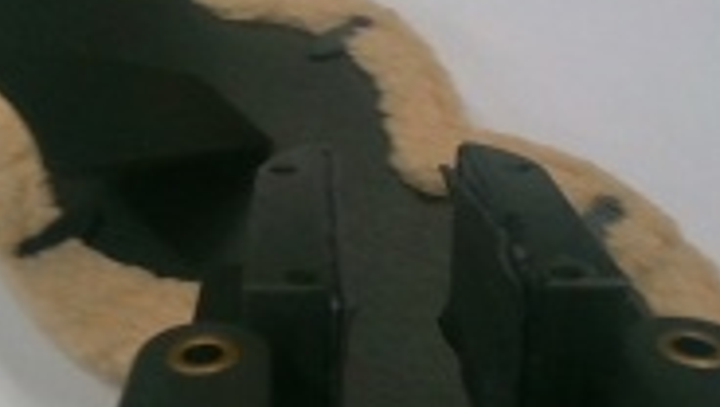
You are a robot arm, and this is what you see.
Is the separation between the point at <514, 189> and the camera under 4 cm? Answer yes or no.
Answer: No
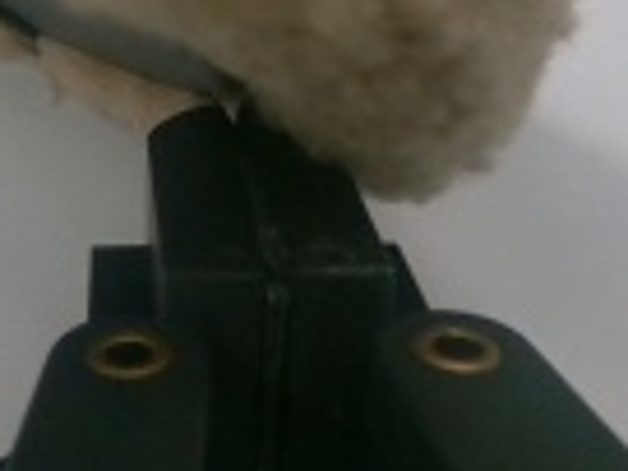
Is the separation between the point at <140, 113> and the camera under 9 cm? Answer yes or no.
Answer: No
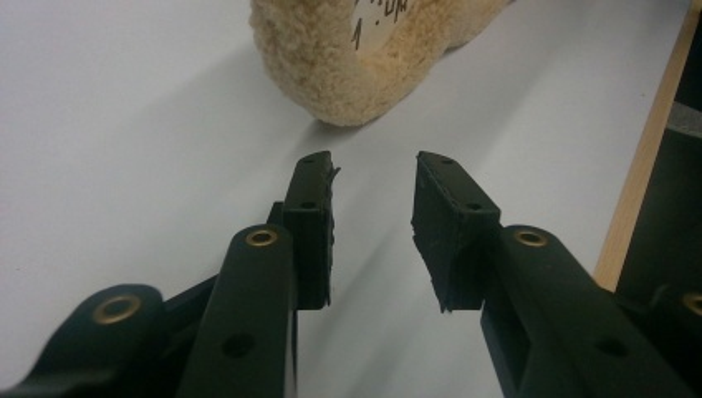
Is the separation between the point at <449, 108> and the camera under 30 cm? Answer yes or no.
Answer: Yes
